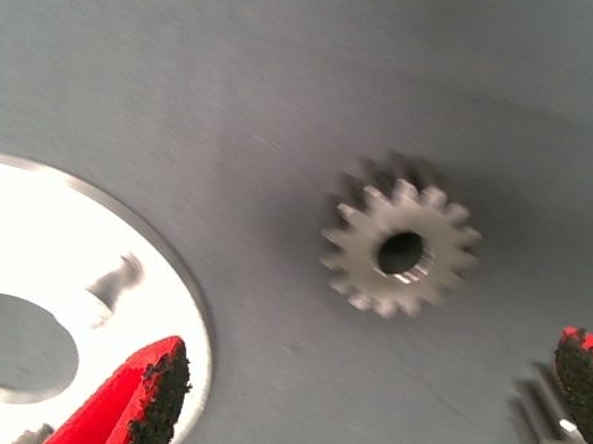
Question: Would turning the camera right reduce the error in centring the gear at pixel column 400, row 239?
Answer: yes

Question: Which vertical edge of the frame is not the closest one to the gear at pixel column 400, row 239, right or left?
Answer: left

